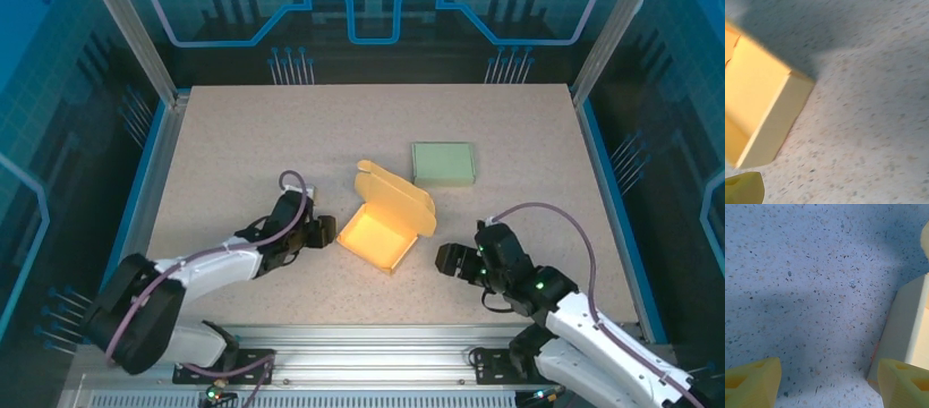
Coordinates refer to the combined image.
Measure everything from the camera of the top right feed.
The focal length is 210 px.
My fingers vs the box near <744, 105>: how far apart, left to right? Left by 12.9cm.
From this vantage point, how far off is the box near <744, 105>? 26.0cm.
